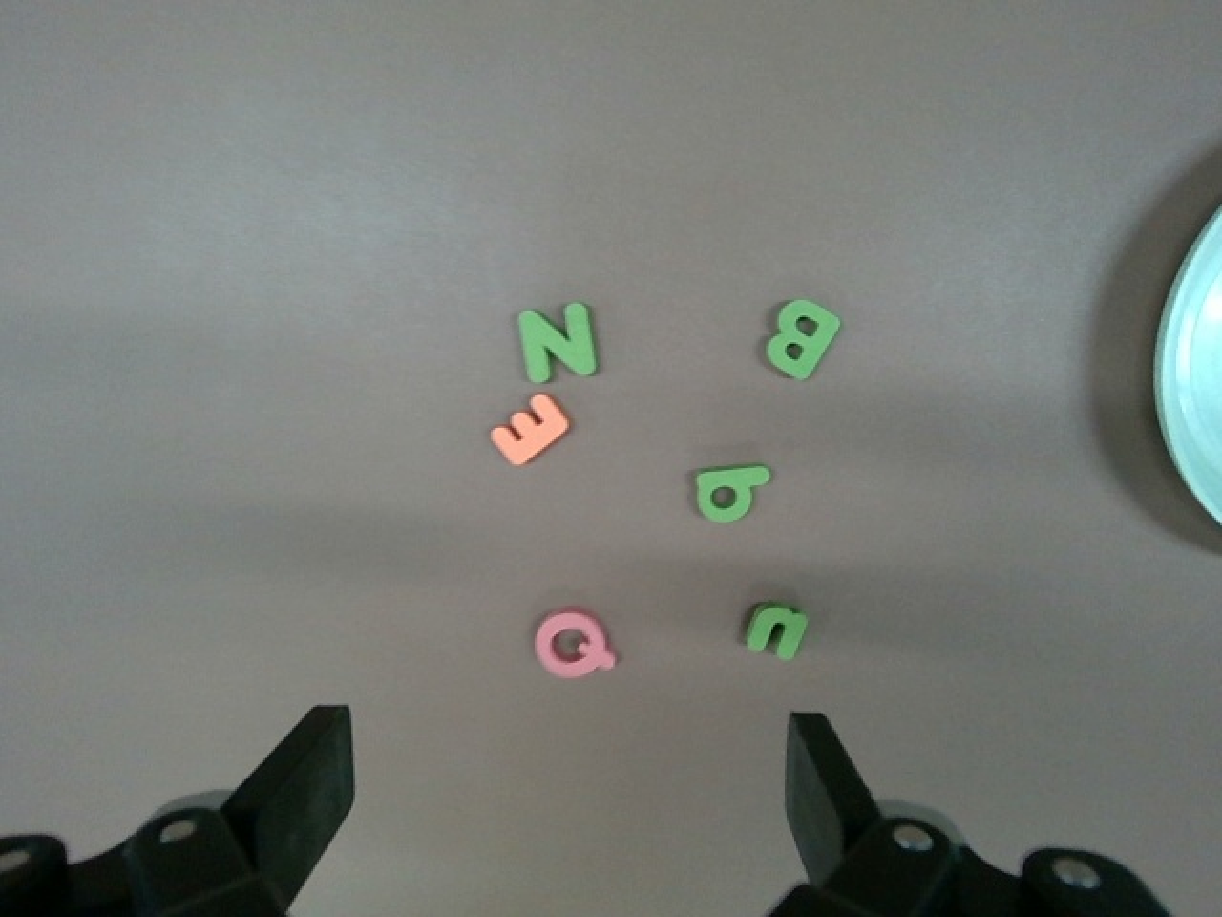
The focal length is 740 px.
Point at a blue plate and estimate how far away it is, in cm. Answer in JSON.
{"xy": [1190, 335], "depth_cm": 31.1}
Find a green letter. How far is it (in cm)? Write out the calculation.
Location: (545, 342)
Opposite edges: (524, 347), (592, 337)
Apparent size = sqrt((592 - 524)^2 + (347 - 337)^2) = 69 px
Real size: about 3.0 cm
Distance = focal length * real size / apparent size = 740 * 3.0 / 69 = 32.2 cm
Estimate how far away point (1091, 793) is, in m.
0.37
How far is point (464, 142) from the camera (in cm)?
31.4
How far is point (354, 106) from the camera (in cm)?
31.3
